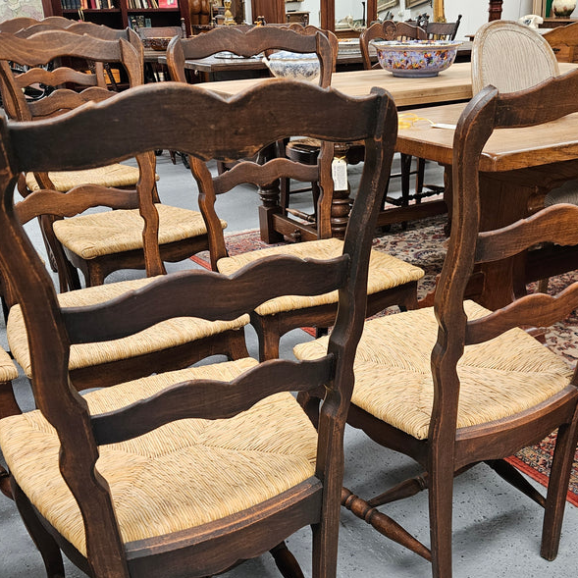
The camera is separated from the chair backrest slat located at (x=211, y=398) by 1.43 m.
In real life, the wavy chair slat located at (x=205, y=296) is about 0.38 m long.
